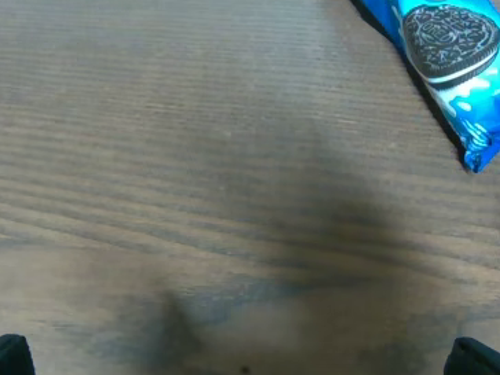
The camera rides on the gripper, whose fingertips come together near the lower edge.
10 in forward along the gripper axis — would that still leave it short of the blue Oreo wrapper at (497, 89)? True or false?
False

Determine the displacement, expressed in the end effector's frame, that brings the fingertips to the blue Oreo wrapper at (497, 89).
The gripper should go 10.9 cm right, 3.4 cm up and 11.3 cm forward.

